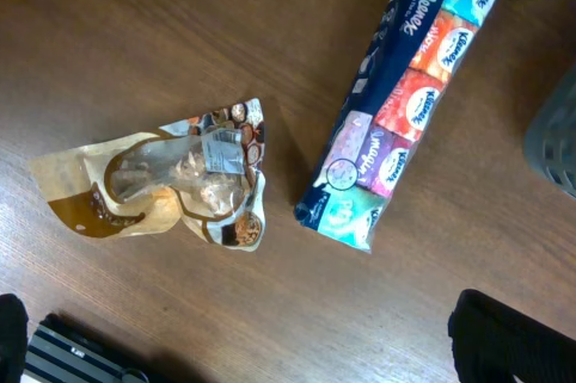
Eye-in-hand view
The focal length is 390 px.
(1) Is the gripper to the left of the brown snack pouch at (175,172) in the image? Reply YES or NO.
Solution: NO
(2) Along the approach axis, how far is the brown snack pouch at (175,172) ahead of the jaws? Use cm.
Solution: The along-axis distance from the fingertips to the brown snack pouch at (175,172) works out to 25.2 centimetres.
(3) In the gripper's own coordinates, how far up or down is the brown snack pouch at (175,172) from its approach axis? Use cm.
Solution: The up/down move of the end effector in its own frame that lines it up with the brown snack pouch at (175,172) is 7.9 centimetres down.
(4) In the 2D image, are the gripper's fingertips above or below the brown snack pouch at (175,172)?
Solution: In the 2D image, the gripper's fingertips are below the brown snack pouch at (175,172).
